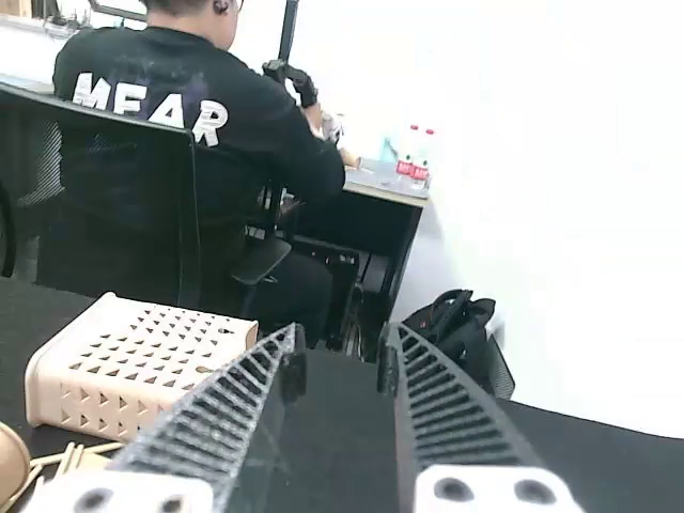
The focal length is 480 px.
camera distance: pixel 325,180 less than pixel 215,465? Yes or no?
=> No
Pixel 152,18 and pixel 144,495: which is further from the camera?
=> My answer is pixel 152,18.
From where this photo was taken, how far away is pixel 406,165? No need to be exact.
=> Roughly 199cm from the viewpoint.
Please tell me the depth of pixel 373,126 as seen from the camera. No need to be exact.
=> Around 222cm.
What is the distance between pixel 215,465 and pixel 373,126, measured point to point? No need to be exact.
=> Looks like 223cm.
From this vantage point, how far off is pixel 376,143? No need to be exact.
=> I'd say 221cm.
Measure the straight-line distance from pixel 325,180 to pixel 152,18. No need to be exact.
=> It comes to 45cm.
